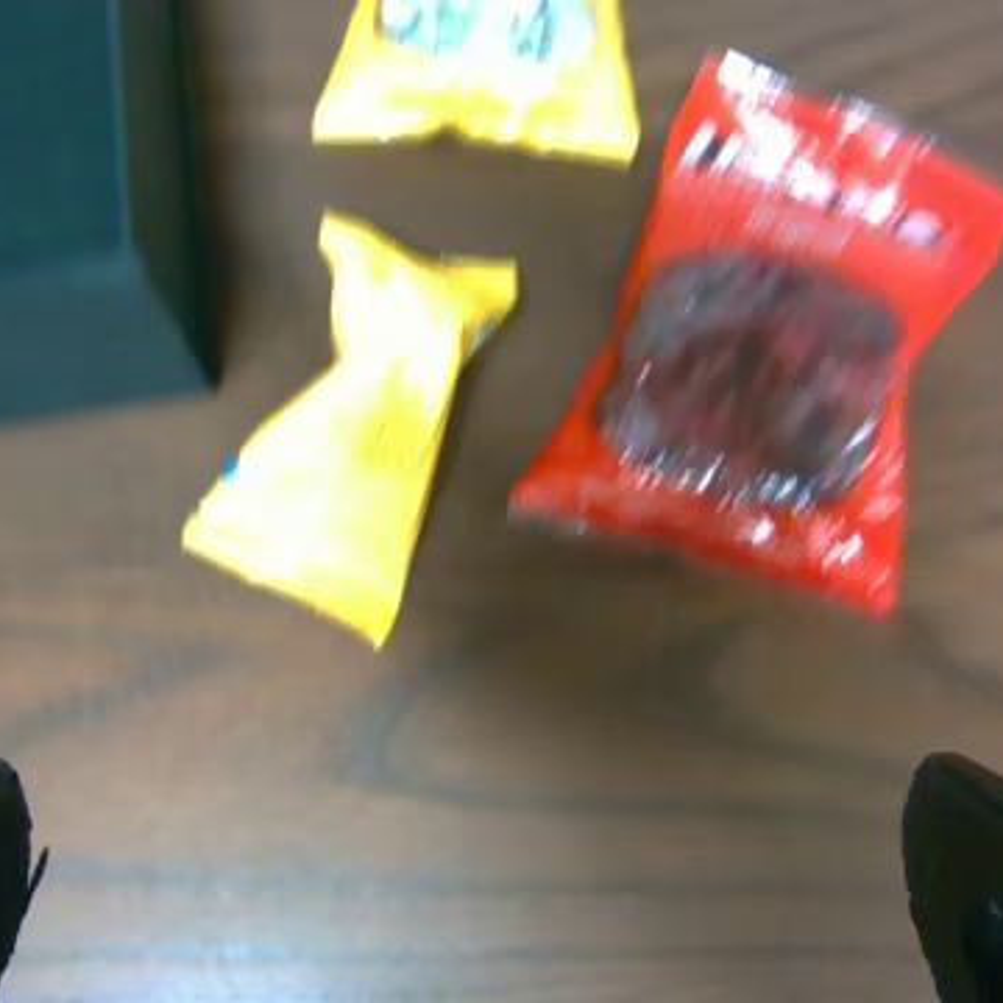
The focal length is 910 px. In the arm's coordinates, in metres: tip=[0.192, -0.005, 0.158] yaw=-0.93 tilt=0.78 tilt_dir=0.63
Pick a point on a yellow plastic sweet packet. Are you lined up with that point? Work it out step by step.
Yellow plastic sweet packet: at (310, 514)
Where the gripper would land if lowered straight down: (446, 830)
Gap right in the picture ~ -0.040 m
Gap up in the picture ~ 0.086 m
Picture right, in the arm's axes = (cos(yaw), sin(yaw)) = (cos(-0.93), sin(-0.93)) = (0.598, -0.802)
Picture up, in the arm's axes = (-sin(yaw), cos(yaw)) = (0.802, 0.598)
Move = gap right * picture right + gap up * picture up = -0.040 * (0.598, -0.802) + 0.086 * (0.802, 0.598) = (0.045, 0.084) m
Target = tip + move = (0.192, -0.005) + (0.045, 0.084) = (0.237, 0.079) m
Distance to move = sqrt(0.045**2 + 0.084**2) = 0.095 m
Lined up (within 0.02 m)? 0.095 >= 0.02, so no
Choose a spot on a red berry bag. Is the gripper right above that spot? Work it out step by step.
Red berry bag: at (826, 235)
Where the gripper would land if lowered straight down: (446, 830)
Gap right in the picture ~ 0.117 m
Gap up in the picture ~ 0.176 m
Picture right, in the arm's axes = (cos(yaw), sin(yaw)) = (cos(-0.93), sin(-0.93)) = (0.598, -0.802)
Picture up, in the arm's axes = (-sin(yaw), cos(yaw)) = (0.802, 0.598)
Move = gap right * picture right + gap up * picture up = 0.117 * (0.598, -0.802) + 0.176 * (0.802, 0.598) = (0.211, 0.011) m
Target = tip + move = (0.192, -0.005) + (0.211, 0.011) = (0.403, 0.006) m
Distance to move = sqrt(0.211**2 + 0.011**2) = 0.211 m
Lined up (within 0.02 m)? 0.211 >= 0.02, so no
